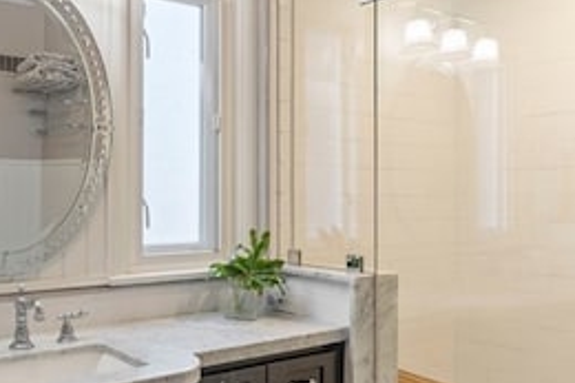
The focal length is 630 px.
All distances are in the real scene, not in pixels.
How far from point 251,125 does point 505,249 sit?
131 cm

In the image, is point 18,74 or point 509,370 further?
point 509,370

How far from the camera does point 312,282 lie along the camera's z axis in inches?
89.1

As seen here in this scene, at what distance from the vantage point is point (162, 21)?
2366 mm

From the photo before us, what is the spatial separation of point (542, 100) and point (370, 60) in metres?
0.87

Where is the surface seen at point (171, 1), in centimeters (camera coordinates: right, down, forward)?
(-46, -73, 240)

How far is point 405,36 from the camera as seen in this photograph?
286cm

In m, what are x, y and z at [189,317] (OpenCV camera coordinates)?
(-0.37, 0.47, 2.27)

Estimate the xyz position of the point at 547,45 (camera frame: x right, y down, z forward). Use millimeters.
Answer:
(1075, -620, 2988)

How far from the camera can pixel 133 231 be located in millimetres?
2183

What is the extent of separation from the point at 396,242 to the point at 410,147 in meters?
0.43

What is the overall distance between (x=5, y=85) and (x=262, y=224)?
3.69 feet

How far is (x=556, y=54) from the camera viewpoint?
2.97 m

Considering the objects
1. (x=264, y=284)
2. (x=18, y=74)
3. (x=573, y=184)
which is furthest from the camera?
(x=573, y=184)

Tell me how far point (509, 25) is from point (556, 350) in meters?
1.44

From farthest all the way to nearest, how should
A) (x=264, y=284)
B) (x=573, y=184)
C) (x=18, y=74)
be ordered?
(x=573, y=184) → (x=264, y=284) → (x=18, y=74)

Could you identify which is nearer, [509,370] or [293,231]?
[293,231]

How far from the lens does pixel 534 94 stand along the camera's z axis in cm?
300

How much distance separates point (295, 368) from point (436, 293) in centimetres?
127

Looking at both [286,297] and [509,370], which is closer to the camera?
[286,297]

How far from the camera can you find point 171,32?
7.85 feet

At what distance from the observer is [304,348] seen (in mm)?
1977

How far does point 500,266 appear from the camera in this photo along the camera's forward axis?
9.98 feet
